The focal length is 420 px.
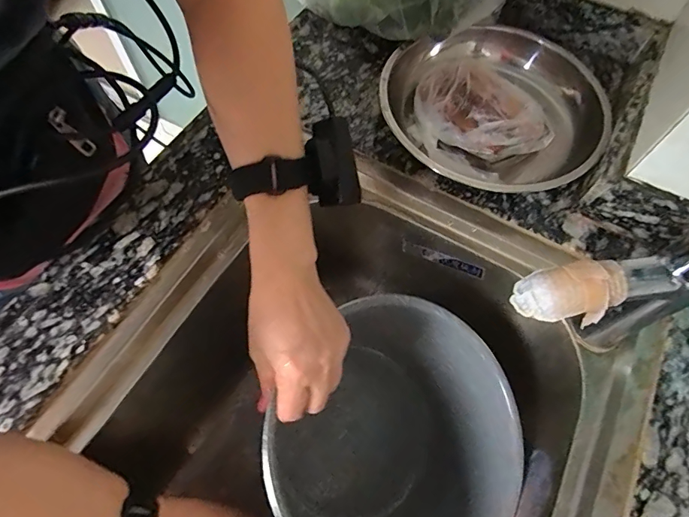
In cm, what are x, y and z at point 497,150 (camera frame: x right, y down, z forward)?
(14.9, -10.5, 41.1)

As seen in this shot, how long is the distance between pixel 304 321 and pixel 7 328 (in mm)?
246

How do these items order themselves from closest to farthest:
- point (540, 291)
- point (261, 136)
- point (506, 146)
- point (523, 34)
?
point (540, 291) < point (261, 136) < point (506, 146) < point (523, 34)

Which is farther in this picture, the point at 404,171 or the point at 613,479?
the point at 404,171

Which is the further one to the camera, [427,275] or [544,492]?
[427,275]

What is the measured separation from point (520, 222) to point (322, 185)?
207 mm

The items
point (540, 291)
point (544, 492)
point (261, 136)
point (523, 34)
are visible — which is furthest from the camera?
point (523, 34)

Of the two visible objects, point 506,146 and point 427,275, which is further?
point 427,275

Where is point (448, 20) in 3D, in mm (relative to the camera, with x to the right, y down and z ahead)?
(105, -238, 423)

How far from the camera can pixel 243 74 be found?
286 mm

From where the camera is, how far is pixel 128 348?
1.192ft

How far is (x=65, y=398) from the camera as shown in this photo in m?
0.335

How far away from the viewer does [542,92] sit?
472mm

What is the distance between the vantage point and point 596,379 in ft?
1.176

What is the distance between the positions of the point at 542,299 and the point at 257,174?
0.704 feet

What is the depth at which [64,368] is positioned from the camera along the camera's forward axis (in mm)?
337

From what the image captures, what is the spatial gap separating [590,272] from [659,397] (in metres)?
0.169

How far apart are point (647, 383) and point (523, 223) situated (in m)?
0.171

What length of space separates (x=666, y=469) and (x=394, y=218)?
0.305m

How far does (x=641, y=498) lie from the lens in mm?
308

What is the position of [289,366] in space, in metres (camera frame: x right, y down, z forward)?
(-0.039, 0.077, 0.301)

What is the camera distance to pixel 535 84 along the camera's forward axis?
0.478 meters

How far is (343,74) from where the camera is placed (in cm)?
50.0
